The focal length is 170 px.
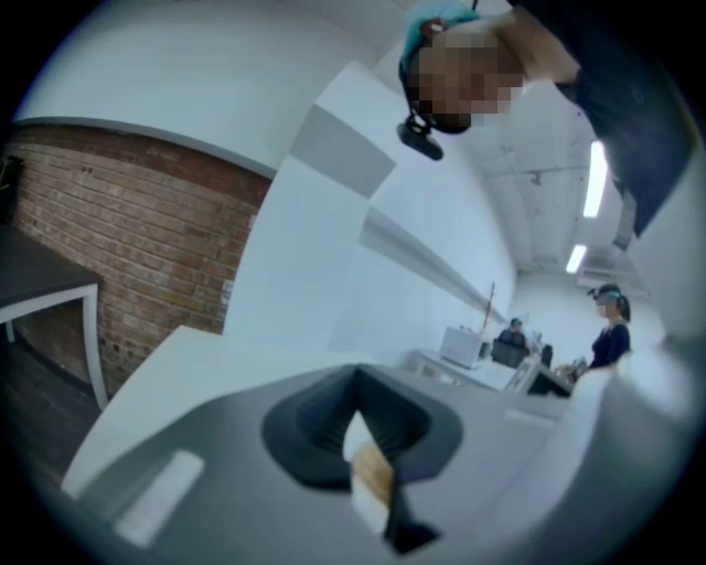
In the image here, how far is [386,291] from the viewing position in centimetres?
105.1

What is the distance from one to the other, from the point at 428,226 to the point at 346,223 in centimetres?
65.0

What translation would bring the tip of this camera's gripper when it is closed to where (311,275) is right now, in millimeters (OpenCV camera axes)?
(-167, -80, 498)

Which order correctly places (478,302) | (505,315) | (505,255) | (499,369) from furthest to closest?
1. (505,315)
2. (505,255)
3. (478,302)
4. (499,369)

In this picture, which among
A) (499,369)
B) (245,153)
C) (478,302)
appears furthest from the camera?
(478,302)

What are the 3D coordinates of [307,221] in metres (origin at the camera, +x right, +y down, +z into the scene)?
(-0.172, -0.224, 0.577)

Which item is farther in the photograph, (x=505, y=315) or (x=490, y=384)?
(x=505, y=315)

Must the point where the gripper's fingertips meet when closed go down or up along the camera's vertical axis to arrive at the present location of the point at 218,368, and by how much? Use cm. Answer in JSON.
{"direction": "down", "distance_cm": 15.5}

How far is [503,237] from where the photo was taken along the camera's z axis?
2348 mm

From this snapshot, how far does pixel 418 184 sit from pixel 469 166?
1.257 m

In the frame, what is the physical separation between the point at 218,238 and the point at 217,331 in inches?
15.58

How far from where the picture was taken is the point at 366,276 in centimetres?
95.3

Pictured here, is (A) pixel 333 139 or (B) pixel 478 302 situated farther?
(B) pixel 478 302

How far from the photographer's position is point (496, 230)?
6.757 ft

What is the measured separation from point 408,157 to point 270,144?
827 mm

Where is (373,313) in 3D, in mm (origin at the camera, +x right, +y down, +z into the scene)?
(118, 195, 1012)

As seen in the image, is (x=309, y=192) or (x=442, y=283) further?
(x=442, y=283)

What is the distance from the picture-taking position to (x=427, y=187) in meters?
1.007

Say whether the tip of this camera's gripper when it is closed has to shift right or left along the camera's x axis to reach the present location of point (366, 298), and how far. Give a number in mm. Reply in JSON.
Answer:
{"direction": "right", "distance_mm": 65}

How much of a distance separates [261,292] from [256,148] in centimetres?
55.5

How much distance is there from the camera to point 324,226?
24.21 inches

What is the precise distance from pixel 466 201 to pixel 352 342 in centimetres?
166.2

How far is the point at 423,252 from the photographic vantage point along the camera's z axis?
112.0 cm

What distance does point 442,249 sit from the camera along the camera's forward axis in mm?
1138

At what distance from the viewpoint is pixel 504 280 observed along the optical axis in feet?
8.331

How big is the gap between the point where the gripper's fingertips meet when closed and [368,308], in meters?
0.889

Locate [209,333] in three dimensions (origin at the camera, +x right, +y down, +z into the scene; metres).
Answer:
(-0.473, 0.168, 0.429)
